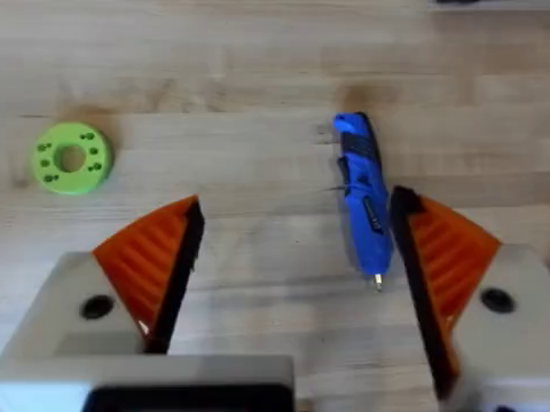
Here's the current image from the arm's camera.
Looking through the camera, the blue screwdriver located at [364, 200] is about 51.9 cm away.
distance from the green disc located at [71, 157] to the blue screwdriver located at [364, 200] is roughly 37.1 cm
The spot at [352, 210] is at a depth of 51.7 cm.
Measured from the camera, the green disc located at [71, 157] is 53.1 cm away.
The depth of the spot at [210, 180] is 55.0 cm.
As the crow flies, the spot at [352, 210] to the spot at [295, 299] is 13.5 cm.
